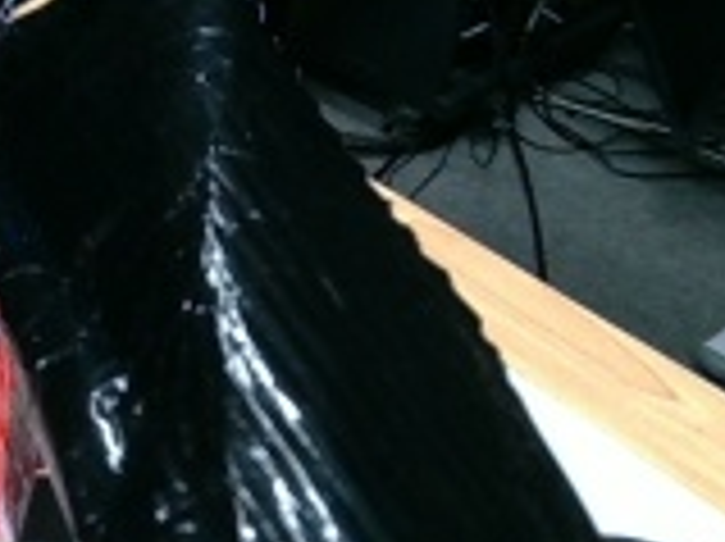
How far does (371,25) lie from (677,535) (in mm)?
1459

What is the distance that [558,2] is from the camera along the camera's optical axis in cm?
196.6

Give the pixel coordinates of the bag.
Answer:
(221, 325)

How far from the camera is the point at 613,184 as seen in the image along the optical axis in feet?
5.887

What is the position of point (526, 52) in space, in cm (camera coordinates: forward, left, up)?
(189.3, -28.0, 38.7)

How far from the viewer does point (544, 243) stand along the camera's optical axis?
163.1cm

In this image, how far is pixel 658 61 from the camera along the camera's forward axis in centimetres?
192.4

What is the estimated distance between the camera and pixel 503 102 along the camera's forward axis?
6.043ft

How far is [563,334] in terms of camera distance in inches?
16.43

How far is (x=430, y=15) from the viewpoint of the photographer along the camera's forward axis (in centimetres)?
165.9

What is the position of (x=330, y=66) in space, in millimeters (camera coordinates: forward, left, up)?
(1768, 64, 353)

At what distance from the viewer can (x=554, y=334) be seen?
416 millimetres
